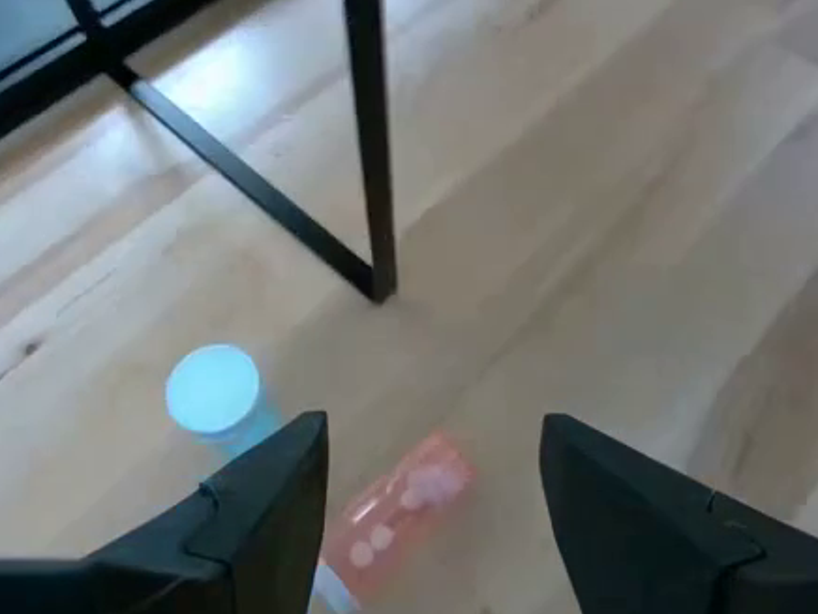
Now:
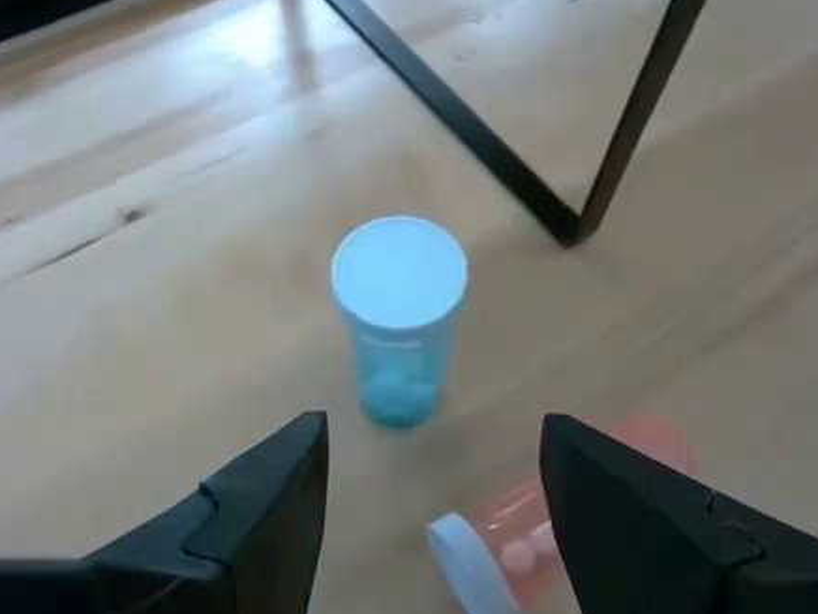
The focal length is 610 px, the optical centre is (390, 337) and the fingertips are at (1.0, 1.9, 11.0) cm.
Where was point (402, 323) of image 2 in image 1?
[222, 426]
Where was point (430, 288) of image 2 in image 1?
[234, 397]
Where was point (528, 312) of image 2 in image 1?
[351, 366]
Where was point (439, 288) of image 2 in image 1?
[240, 396]
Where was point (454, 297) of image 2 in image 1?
[251, 399]
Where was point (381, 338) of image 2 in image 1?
[212, 437]
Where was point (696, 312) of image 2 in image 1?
[479, 338]
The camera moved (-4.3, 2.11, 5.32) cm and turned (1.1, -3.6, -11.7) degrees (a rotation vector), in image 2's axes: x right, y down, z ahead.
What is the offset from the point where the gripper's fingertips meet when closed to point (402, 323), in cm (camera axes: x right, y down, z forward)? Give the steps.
In image 1: (222, 426)
Lens distortion: small
Without the rotation = (222, 426) rotated by (-1.1, 3.6, 11.7) degrees = (247, 405)
Shift in x = 247 - 402 = -155 px
Pixels from centre = 247 - 390 = -143 px
Depth = (focal length × move right - pixels from centre × move ahead) / shift = (610 × (-4.3) - (-143) × 5.32) / (-155) = (-2623 - (-760.76)) / (-155) = -1862.24 / (-155) = 12.0 cm
Right of the camera = (x - centre x) × depth / focal length = (402 - 390) × 12.0 / 610 = 0.2 cm
Down from the camera = (y - centre y) × depth / focal length = (323 - 337) × 12.0 / 610 = -0.3 cm
Offset = (right, down, depth) - fingertips = (0.2, -0.3, 12.0) - (1.0, 1.9, 11.0) = (-0.8, -2.2, 1.0) cm
Would the fingertips close on that exact spot? no
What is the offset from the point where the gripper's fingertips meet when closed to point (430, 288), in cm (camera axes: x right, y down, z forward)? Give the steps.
In image 1: (234, 397)
Lens distortion: small
Without the rotation = (234, 397) rotated by (-1.1, 3.6, 11.7) degrees = (264, 379)
Shift in x = 264 - 430 = -166 px
Pixels from centre = 264 - 390 = -126 px
Depth = (focal length × move right - pixels from centre × move ahead) / shift = (610 × (-4.3) - (-126) × 5.32) / (-166) = (-2623 - (-670.32)) / (-166) = -1952.68 / (-166) = 11.8 cm
Right of the camera = (x - centre x) × depth / focal length = (430 - 390) × 11.8 / 610 = 0.8 cm
Down from the camera = (y - centre y) × depth / focal length = (288 - 337) × 11.8 / 610 = -0.9 cm
Offset = (right, down, depth) - fingertips = (0.8, -0.9, 11.8) - (1.0, 1.9, 11.0) = (-0.2, -2.8, 0.8) cm
Would the fingertips close on that exact spot? no
